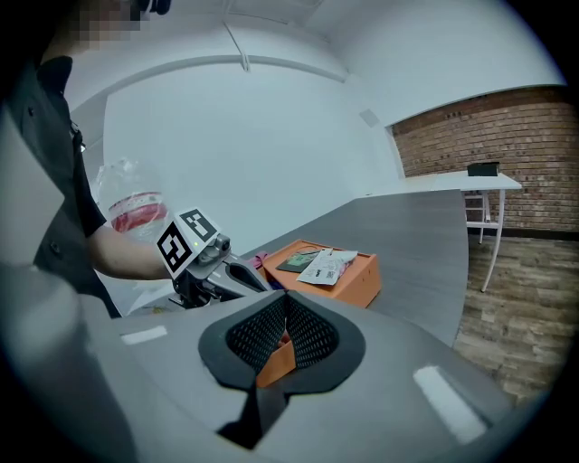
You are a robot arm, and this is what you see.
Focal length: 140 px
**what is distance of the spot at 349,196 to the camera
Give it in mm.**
The depth is 1026 mm.

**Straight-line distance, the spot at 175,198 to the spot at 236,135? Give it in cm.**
About 45.1 cm.

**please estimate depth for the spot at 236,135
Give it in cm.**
I'd say 63.8 cm.

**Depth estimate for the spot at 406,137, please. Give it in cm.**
That's 105.9 cm.

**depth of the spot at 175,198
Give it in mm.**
Roughly 530 mm.

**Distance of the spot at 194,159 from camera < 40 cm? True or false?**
false

